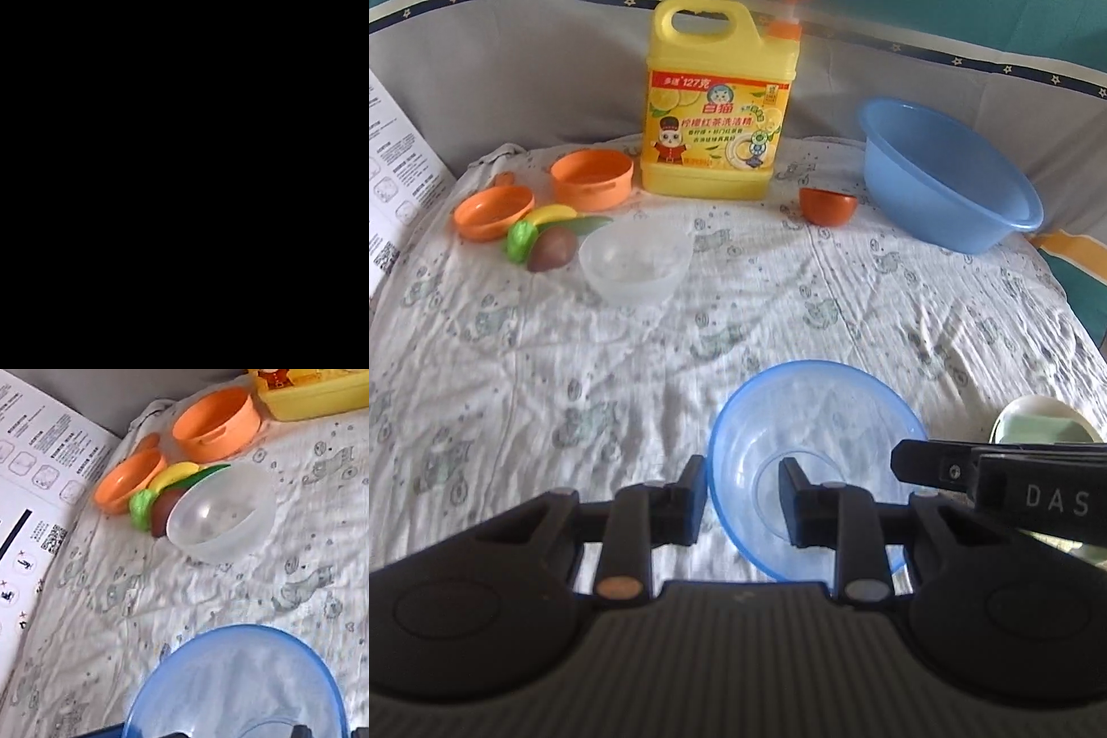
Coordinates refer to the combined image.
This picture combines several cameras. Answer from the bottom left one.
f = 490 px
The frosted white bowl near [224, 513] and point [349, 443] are 5.0 inches apart.
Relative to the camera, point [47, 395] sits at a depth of 31.0 inches.
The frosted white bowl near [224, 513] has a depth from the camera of 17.0 inches.
